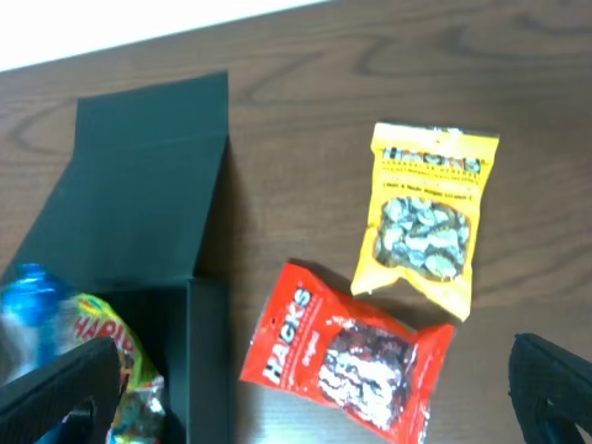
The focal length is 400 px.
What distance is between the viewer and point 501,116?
38.3cm

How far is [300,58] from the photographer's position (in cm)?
44.9

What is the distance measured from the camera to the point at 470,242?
0.34 metres

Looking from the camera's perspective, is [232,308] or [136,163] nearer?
[232,308]

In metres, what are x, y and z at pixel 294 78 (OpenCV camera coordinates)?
(-0.002, -0.160, 0.445)

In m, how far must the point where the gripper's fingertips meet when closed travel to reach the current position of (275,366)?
0.29

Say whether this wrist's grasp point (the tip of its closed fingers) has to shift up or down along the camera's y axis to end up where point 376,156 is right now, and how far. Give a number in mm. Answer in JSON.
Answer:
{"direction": "up", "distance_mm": 97}

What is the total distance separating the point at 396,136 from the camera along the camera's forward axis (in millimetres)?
389

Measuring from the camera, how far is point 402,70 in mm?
417

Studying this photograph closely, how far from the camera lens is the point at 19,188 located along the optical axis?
504 millimetres

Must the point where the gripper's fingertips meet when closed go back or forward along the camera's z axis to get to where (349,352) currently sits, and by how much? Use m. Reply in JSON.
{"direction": "forward", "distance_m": 0.246}

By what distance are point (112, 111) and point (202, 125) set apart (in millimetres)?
125

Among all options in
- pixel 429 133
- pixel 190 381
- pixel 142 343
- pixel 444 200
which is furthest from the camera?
pixel 142 343

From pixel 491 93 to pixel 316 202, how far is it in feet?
0.68

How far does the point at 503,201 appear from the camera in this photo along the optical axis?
0.37m

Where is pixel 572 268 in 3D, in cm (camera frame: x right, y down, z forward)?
(24.4, 4.1, 34.3)

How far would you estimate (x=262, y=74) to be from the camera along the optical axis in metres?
0.46

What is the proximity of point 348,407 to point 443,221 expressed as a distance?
180mm

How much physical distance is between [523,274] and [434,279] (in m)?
0.09

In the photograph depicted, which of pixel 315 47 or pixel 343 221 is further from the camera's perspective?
pixel 315 47

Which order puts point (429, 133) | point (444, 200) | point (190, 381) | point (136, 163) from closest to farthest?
1. point (190, 381)
2. point (444, 200)
3. point (429, 133)
4. point (136, 163)

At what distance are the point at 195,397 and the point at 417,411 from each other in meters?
0.18

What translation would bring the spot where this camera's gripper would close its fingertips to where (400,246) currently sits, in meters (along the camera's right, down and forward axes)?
(0.089, -0.013, 0.255)

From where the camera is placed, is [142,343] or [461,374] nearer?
[461,374]

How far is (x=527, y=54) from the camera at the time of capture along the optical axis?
1.277ft

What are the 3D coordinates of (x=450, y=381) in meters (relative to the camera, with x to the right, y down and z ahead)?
(0.137, 0.141, 0.348)

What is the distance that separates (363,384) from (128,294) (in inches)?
10.42
